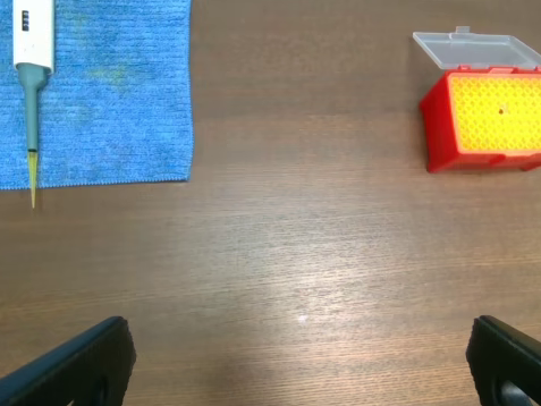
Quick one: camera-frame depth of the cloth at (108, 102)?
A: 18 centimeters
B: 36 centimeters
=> B
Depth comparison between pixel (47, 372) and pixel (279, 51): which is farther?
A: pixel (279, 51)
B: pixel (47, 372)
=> A
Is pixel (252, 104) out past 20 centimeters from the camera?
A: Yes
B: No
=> A
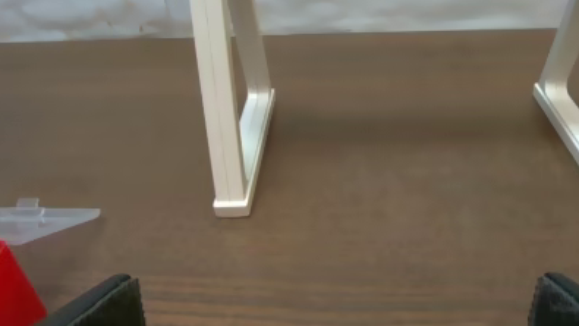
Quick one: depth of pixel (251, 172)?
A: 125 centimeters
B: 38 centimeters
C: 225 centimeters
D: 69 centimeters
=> B
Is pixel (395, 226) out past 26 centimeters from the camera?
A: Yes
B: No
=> A
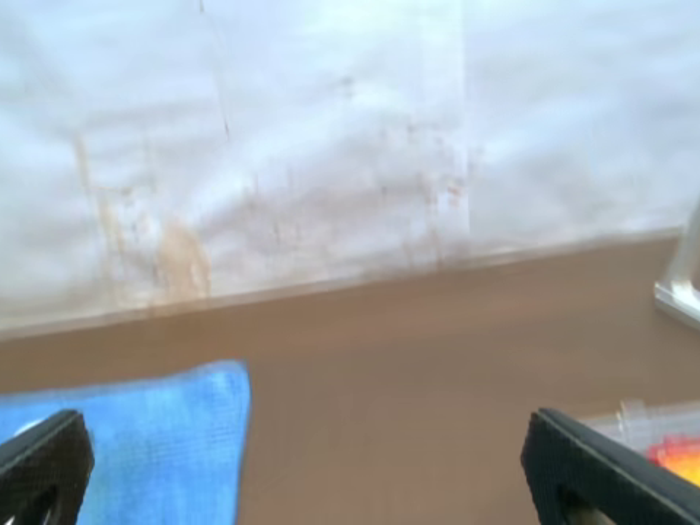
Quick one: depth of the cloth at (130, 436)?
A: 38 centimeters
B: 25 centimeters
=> A
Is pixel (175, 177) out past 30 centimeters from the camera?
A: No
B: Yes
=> B
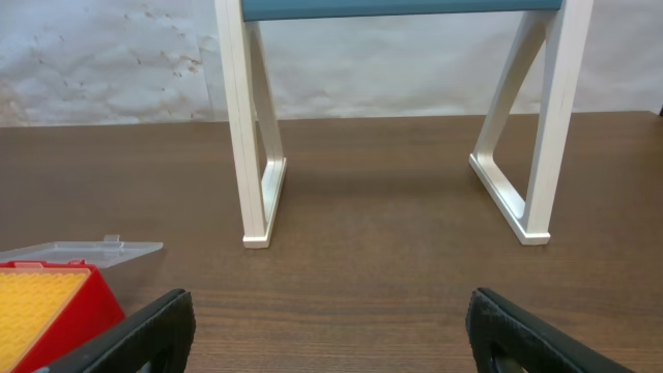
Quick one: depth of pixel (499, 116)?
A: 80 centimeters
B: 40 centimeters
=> B
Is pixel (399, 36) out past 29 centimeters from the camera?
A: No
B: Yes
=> B
